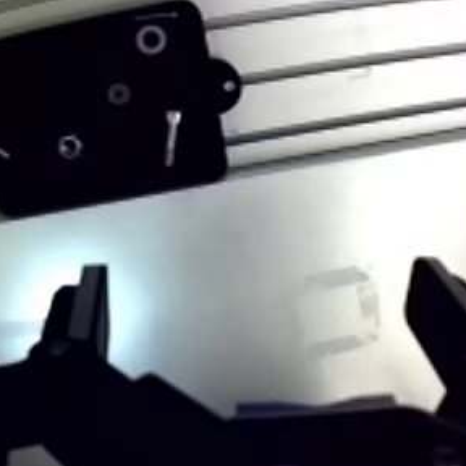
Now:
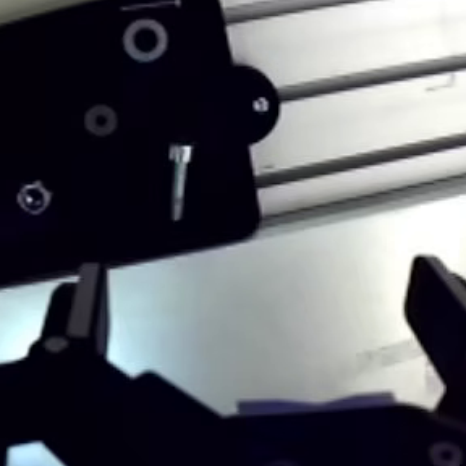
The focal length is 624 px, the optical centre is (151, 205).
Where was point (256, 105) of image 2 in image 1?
[225, 86]
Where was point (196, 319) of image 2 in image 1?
[182, 242]
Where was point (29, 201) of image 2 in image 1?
[65, 149]
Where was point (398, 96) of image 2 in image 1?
[329, 82]
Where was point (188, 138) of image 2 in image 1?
[178, 107]
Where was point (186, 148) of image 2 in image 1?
[177, 113]
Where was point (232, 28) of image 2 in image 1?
[209, 33]
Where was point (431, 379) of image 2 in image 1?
[365, 302]
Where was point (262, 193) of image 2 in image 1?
[229, 149]
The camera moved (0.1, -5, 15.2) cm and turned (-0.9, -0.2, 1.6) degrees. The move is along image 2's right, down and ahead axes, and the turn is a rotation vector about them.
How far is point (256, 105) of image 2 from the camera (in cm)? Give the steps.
Same point in image 1: (225, 86)
Lens distortion: small
With the camera's turn undone = (225, 86) rotated by (0.9, 0.2, -1.6) degrees = (224, 74)
Disparity in x = 224 - 256 = -32 px
Pixels from centre = 224 - 151 = 73 px
Depth = (focal length * move right - pixels from centre * move ahead) / disparity = (624 * 0.1 - 73 * 15.2) / (-32) = (62.4 - 1109.6) / (-32) = -1047.2 / (-32) = 32.7 cm
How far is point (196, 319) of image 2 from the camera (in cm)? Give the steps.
Same point in image 1: (182, 242)
Lens distortion: small
With the camera's turn undone = (182, 242) rotated by (0.9, 0.2, -1.6) degrees = (185, 231)
Disparity in y = 231 - 319 = -88 px
Pixels from centre = 231 - 205 = 26 px
Depth = (focal length * move down - pixels from centre * move ahead) / disparity = (624 * (-5) - 26 * 15.2) / (-88) = (-3120 - 395.2) / (-88) = -3515.2 / (-88) = 39.9 cm
